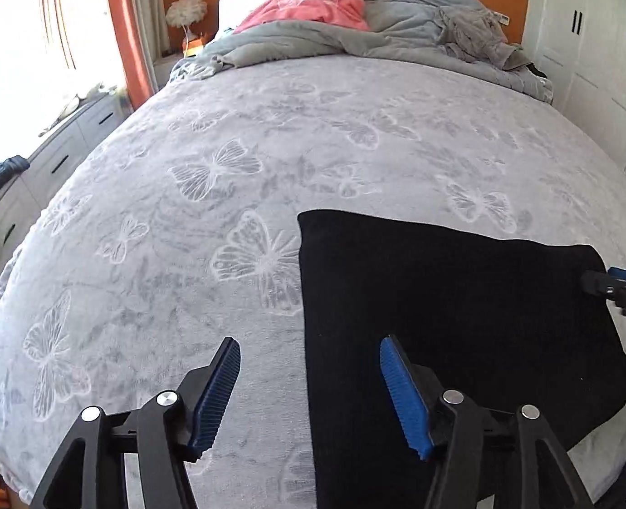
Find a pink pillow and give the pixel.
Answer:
[310,2]

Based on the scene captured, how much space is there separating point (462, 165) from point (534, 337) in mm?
284

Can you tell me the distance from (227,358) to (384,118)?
48.7 cm

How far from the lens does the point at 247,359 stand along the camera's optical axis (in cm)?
19.1

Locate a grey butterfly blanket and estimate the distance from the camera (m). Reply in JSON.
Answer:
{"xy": [264, 148], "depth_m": 0.375}

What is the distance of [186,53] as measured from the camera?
4.248 ft

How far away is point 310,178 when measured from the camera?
326 millimetres

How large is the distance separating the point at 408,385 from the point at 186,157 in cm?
40.8

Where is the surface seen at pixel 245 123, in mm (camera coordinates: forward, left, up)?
(437, 115, 226)

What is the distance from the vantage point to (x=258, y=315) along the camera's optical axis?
213mm

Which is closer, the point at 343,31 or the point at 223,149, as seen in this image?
the point at 223,149

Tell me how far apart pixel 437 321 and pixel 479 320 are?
37 millimetres

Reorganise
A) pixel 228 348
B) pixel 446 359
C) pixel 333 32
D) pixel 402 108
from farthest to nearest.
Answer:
pixel 333 32, pixel 402 108, pixel 446 359, pixel 228 348

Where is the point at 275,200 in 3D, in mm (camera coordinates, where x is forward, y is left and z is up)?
(300, 40, 59)

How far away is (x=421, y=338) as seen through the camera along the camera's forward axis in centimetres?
18.3

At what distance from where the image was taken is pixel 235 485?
0.430 ft

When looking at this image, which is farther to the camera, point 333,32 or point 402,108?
point 333,32

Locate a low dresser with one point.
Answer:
(51, 158)

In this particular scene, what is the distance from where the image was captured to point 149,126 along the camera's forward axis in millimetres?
476

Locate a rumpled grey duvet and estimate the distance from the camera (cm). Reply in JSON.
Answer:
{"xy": [355, 40], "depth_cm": 83.3}

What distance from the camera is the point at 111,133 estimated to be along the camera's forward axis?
500 mm
